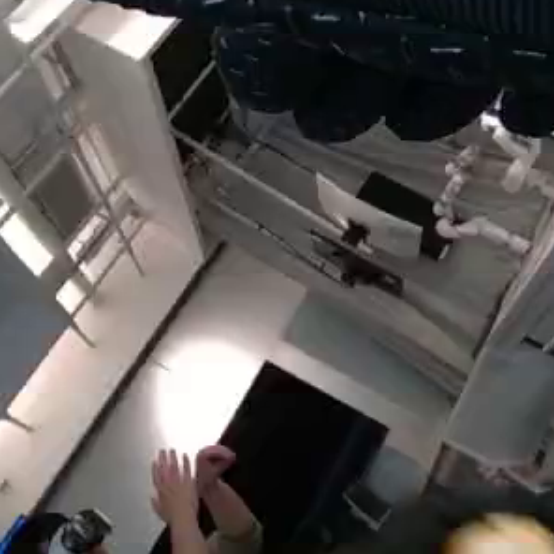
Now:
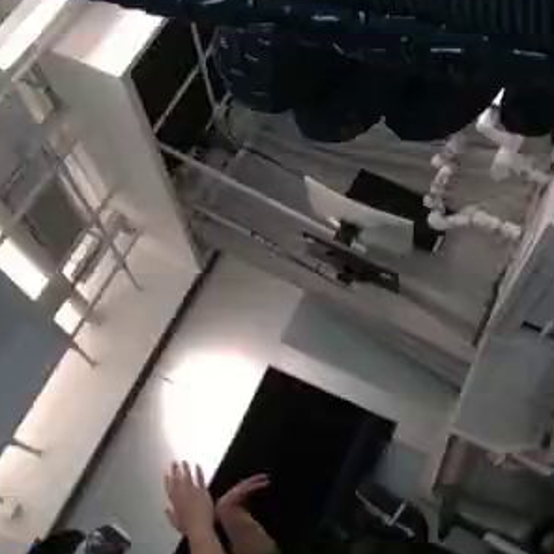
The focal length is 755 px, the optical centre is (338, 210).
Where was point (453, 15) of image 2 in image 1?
on the gripper
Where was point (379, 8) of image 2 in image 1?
on the gripper
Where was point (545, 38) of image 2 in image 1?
on the gripper
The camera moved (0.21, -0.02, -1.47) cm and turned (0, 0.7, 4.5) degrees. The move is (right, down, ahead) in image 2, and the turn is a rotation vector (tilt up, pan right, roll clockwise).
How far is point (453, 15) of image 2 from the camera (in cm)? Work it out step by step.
Same point in image 1: it moves with the camera, so can't triangulate
Depth by eye ≈ 6.9 cm
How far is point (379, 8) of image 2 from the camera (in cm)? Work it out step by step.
Same point in image 1: it moves with the camera, so can't triangulate
Depth by eye ≈ 7.2 cm
